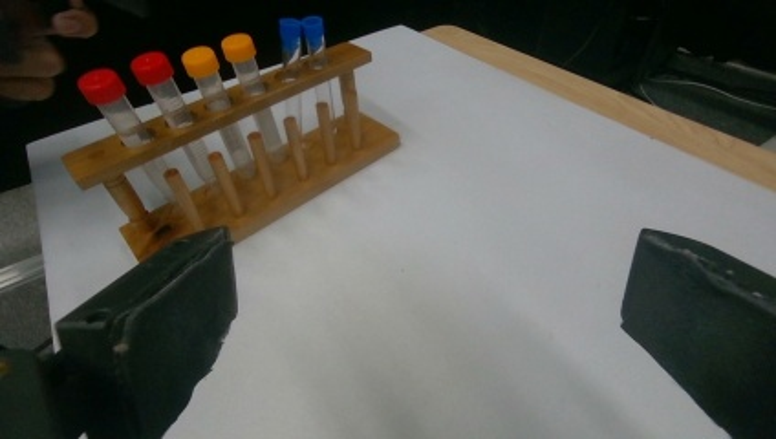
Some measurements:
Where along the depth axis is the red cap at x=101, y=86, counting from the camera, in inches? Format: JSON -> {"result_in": 8.8}
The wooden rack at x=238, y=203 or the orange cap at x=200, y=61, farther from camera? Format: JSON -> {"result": "wooden rack"}
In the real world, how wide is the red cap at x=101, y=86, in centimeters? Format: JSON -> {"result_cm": 2.0}
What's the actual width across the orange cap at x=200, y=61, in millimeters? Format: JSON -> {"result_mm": 20}
